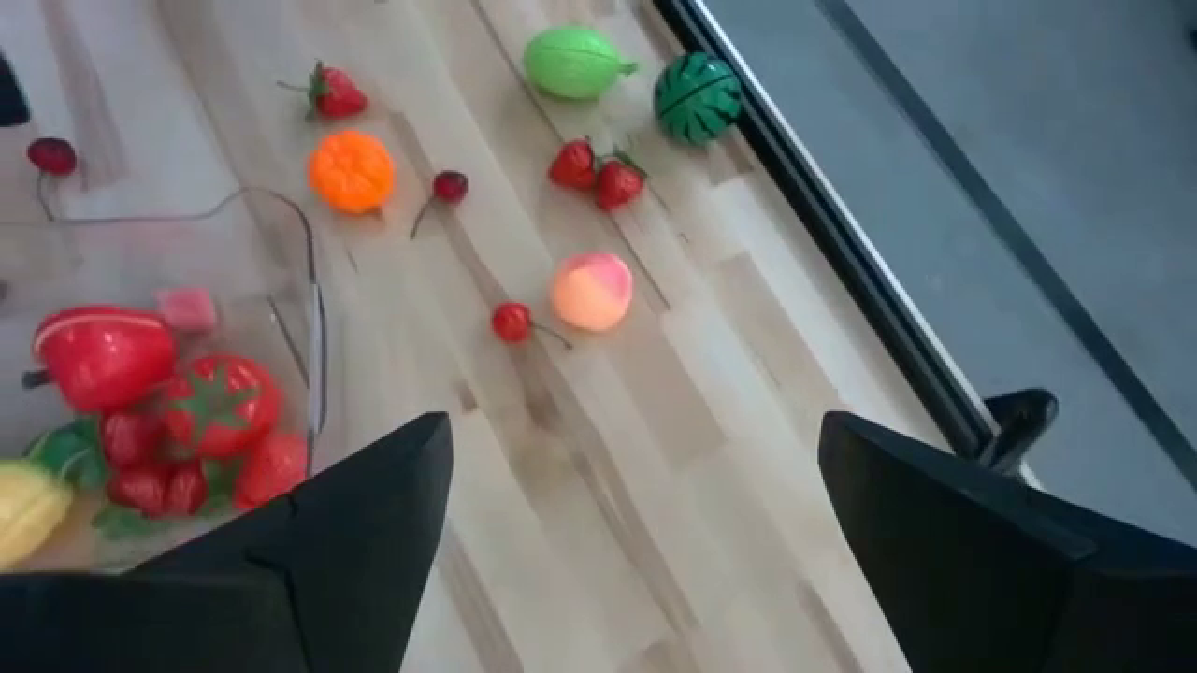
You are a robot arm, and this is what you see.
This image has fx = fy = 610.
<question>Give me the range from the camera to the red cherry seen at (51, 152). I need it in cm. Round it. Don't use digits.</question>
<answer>Thirty-eight centimetres.</answer>
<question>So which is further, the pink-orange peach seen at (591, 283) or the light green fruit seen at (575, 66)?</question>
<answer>The light green fruit.</answer>
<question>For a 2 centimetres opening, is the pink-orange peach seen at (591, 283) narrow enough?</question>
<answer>No.</answer>
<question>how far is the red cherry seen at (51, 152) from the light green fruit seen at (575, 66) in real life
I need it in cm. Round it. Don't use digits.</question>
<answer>Thirty-four centimetres.</answer>
